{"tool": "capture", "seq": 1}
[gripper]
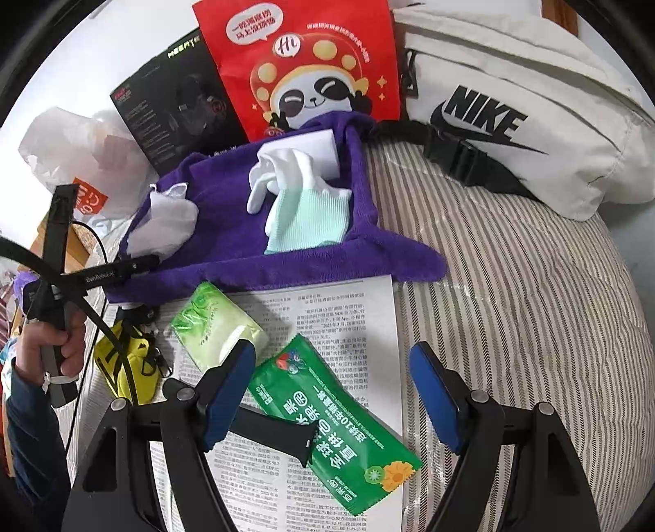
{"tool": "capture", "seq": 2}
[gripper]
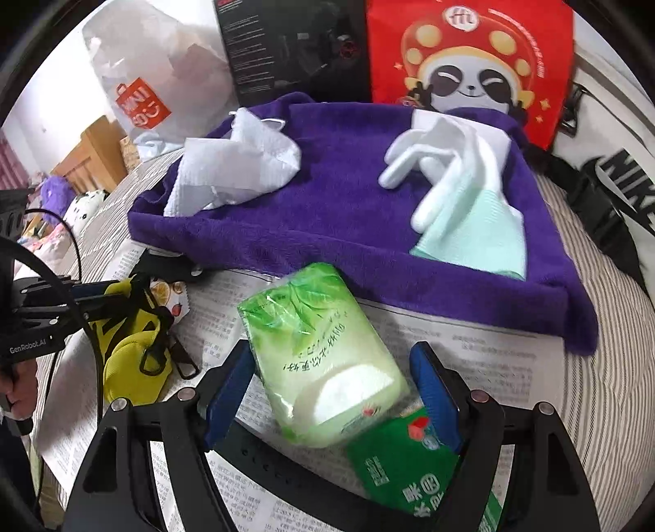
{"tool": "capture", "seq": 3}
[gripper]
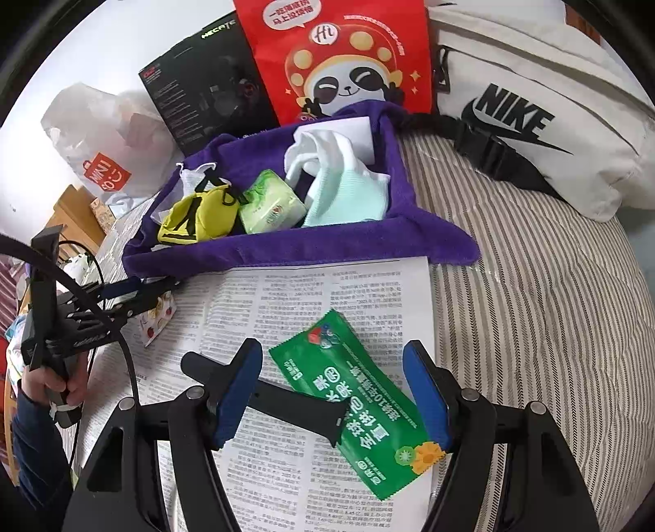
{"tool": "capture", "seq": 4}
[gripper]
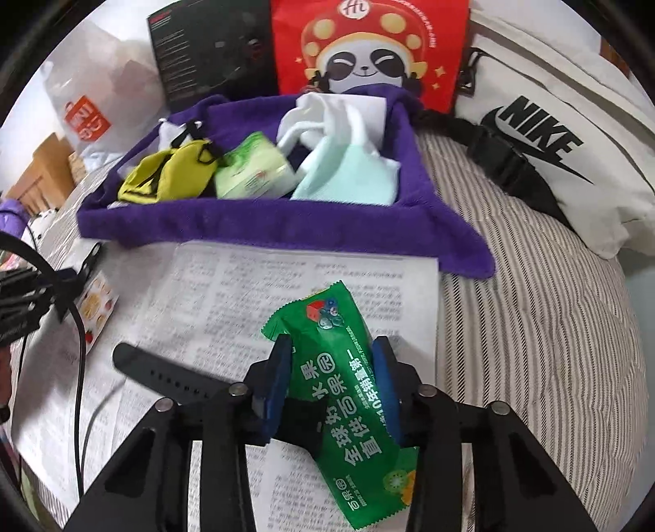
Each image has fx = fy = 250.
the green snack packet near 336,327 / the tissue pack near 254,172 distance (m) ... 0.118
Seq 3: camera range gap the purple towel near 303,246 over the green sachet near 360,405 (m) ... 0.049
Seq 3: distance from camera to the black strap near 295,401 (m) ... 0.145
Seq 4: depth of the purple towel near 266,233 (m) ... 0.147
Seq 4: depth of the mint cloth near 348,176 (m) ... 0.164
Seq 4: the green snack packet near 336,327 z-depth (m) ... 0.121
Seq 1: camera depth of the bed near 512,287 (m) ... 0.162
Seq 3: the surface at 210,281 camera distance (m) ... 0.221
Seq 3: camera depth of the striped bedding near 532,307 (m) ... 0.143
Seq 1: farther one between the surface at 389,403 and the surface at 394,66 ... surface at 394,66
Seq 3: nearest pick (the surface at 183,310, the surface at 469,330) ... surface at 469,330
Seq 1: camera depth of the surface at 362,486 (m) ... 0.112
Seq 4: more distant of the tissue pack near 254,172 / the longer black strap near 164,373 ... tissue pack
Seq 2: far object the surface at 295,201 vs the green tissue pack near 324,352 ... surface at 295,201
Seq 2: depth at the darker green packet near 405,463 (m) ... 0.087
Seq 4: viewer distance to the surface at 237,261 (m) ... 0.152
